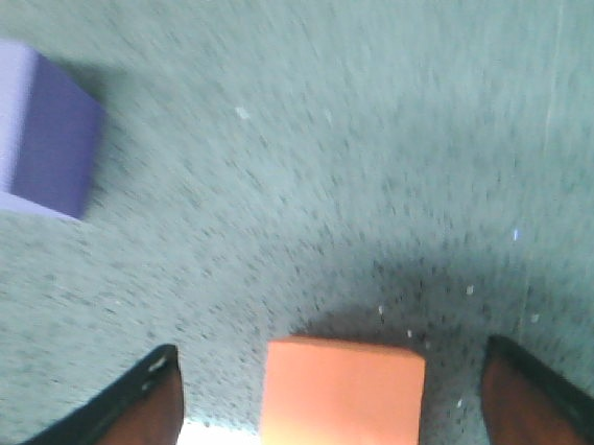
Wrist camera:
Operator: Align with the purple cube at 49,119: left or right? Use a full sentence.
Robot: Relative to the gripper, the purple cube at 49,119 is on the left.
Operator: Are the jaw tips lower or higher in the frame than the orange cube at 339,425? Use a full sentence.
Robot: The jaw tips are higher in the frame.
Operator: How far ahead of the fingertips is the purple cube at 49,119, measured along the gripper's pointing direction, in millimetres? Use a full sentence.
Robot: The gripper's remaining advance to be level with the purple cube at 49,119 is 123 mm.
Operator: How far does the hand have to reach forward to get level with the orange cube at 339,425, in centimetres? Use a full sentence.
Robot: The axial distance from the jaws to the orange cube at 339,425 is 5.2 cm.
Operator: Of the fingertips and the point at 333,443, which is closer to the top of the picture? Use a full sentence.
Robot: The fingertips are nearer the top of the picture than the point at 333,443.
